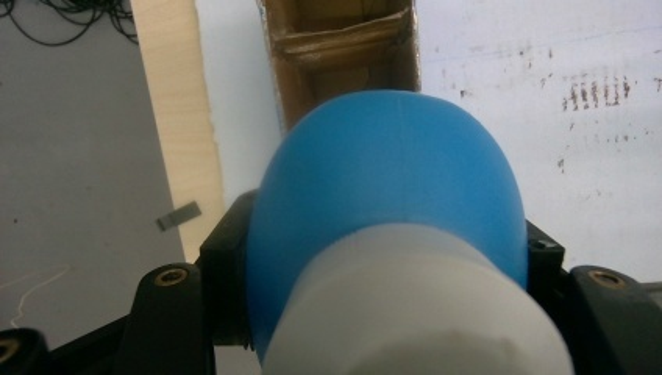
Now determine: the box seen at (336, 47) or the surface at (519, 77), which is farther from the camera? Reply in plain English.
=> From the camera's viewpoint, the farther of the box seen at (336, 47) and the surface at (519, 77) is the surface at (519, 77).
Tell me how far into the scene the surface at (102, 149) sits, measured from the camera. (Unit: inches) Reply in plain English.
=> The estimated depth of the surface at (102, 149) from the camera is 44.2 inches.
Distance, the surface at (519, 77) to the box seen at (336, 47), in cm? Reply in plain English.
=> The straight-line distance between the surface at (519, 77) and the box seen at (336, 47) is 23.5 centimeters.
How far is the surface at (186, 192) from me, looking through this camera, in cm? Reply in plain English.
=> The surface at (186, 192) appears at a camera distance of 46.3 centimeters.
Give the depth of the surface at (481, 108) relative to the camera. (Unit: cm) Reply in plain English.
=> The range from the camera to the surface at (481, 108) is 39.4 centimeters.
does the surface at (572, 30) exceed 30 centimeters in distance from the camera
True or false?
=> True
